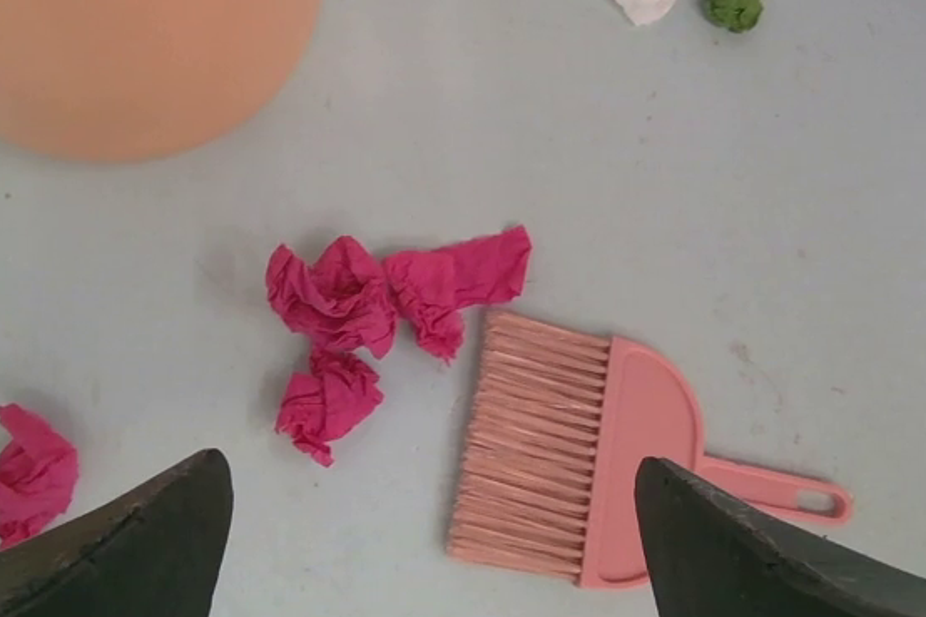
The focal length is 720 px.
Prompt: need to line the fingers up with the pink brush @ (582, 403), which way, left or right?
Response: right

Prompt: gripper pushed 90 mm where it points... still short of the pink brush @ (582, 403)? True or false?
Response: true

